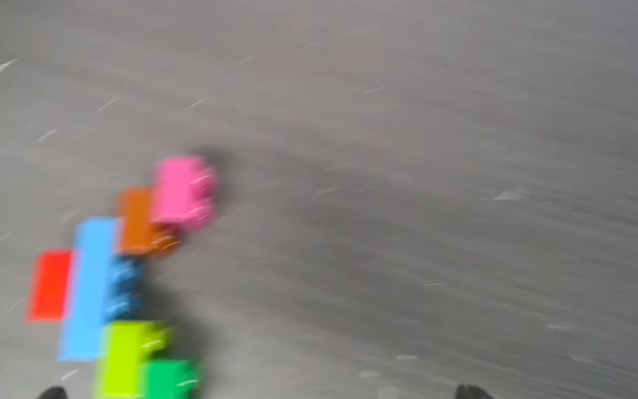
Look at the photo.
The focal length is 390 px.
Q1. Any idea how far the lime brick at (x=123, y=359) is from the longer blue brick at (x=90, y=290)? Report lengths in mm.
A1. 35

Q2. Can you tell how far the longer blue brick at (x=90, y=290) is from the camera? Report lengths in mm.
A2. 182

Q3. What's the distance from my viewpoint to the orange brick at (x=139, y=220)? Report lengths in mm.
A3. 193

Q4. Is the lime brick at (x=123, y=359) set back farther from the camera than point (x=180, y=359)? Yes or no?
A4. No

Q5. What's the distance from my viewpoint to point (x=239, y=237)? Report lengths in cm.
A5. 22.7

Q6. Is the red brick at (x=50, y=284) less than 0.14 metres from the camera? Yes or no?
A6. No

